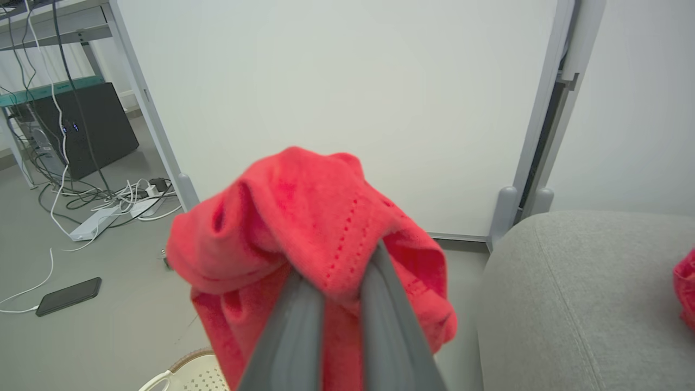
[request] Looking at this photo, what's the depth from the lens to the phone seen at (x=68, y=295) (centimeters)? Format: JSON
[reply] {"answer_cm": 74.8}
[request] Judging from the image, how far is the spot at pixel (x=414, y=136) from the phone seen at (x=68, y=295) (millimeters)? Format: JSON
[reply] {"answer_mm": 1096}
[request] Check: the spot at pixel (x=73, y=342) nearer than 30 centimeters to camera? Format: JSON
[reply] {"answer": false}
